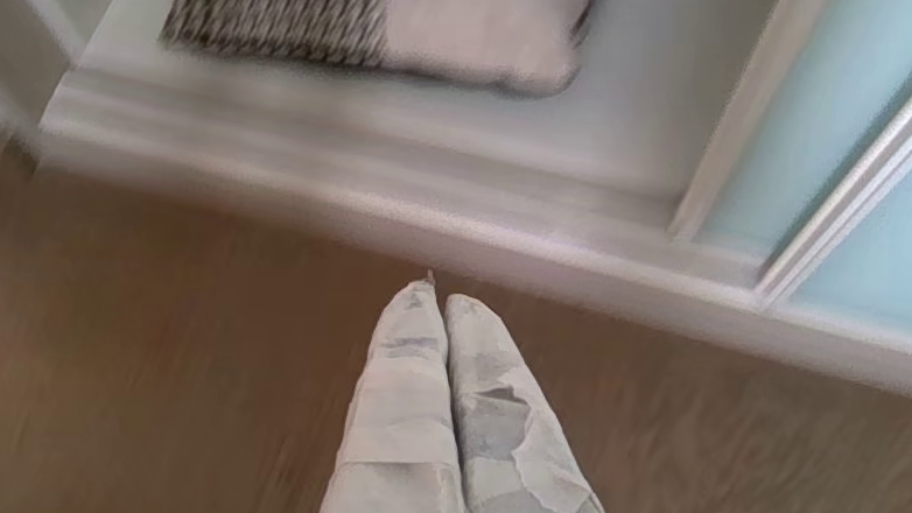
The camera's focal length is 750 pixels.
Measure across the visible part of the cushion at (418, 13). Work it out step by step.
Physical size: about 41.0 cm
Edges: (169, 13), (587, 13)
Size in the image = 587 - 169 = 418 px
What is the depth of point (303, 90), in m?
0.802
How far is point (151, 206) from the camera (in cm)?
86.4
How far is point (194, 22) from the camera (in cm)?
75.3
